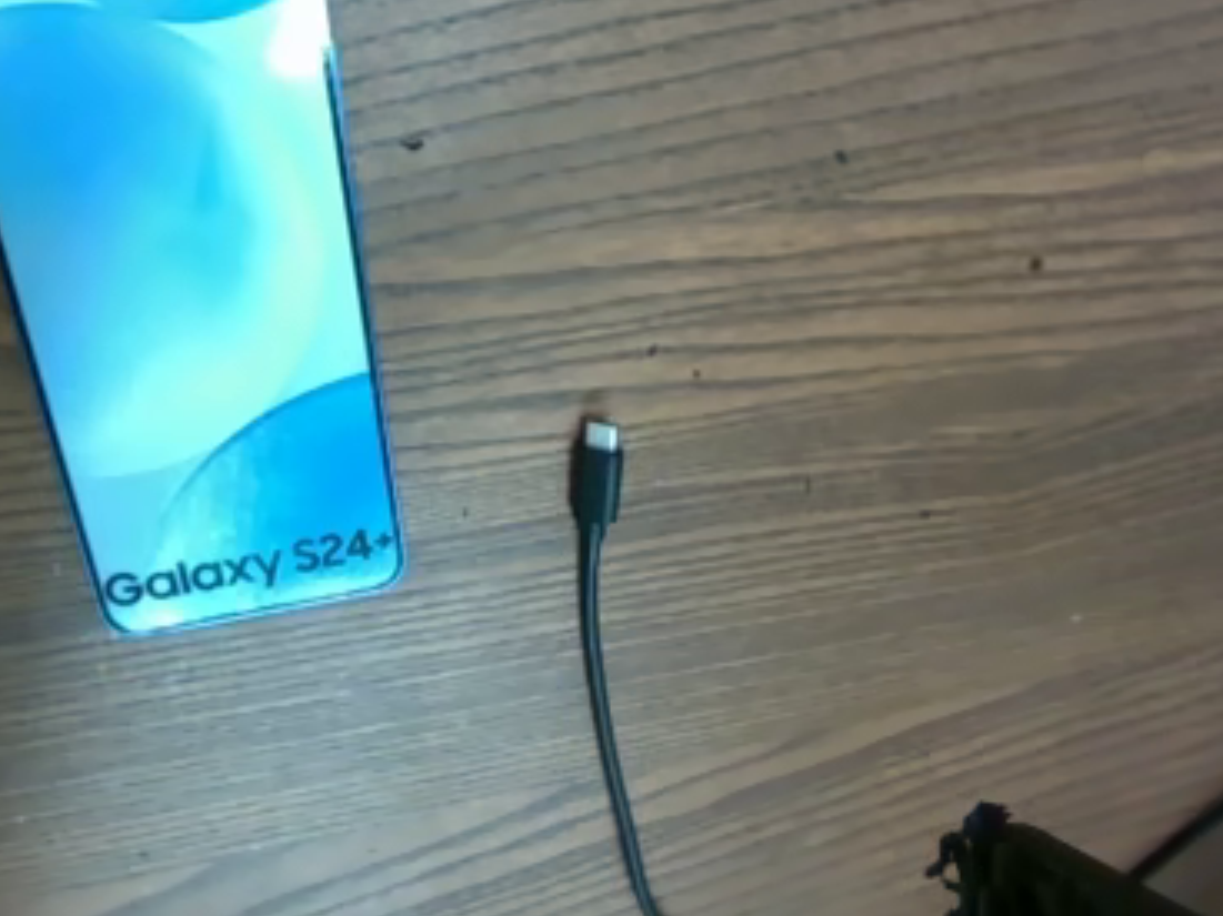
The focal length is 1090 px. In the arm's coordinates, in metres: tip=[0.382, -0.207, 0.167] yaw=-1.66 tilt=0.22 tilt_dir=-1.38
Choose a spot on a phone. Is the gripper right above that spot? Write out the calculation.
Phone: at (128, 11)
Where the gripper would land: (294, 361)
Gap right in the picture ≈ -0.029 m
Gap up in the picture ≈ 0.072 m
Picture right, in the arm's axes = (cos(yaw), sin(yaw)) = (cos(-1.66), sin(-1.66)) = (-0.089, -0.996)
Picture up, in the arm's axes = (-sin(yaw), cos(yaw)) = (0.996, -0.089)
Move = gap right * picture right + gap up * picture up = -0.029 * (-0.089, -0.996) + 0.072 * (0.996, -0.089) = (0.074, 0.022) m
Goal = tip + move = (0.382, -0.207) + (0.074, 0.022) = (0.456, -0.185) m
Distance to move = sqrt(0.074^2 + 0.022^2) = 0.077 m
Lined up (within 0.02 m)? 0.077 >= 0.02, so no
